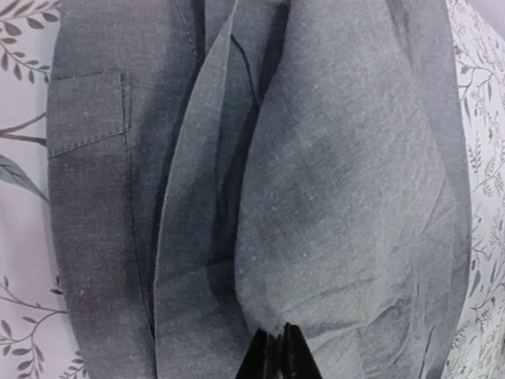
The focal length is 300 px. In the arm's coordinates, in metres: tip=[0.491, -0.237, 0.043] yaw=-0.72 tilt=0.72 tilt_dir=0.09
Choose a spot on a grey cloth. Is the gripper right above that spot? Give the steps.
Grey cloth: pixel (259, 167)
Where the gripper would land: (244, 311)
Error right in the picture ~ 0.006 m
Error up in the picture ~ 0.060 m
Picture right, in the arm's axes = (cos(yaw), sin(yaw)) = (cos(-0.72), sin(-0.72)) = (0.752, -0.659)
Picture up, in the arm's axes = (-sin(yaw), cos(yaw)) = (0.659, 0.752)
Move = error right * picture right + error up * picture up = 0.006 * (0.752, -0.659) + 0.060 * (0.659, 0.752) = (0.044, 0.041) m
Target = tip + move = (0.491, -0.237) + (0.044, 0.041) = (0.535, -0.196) m
Length of the move = sqrt(0.044**2 + 0.041**2) = 0.060 m
Lined up (within 0.02 m)? 0.060 >= 0.02, so no
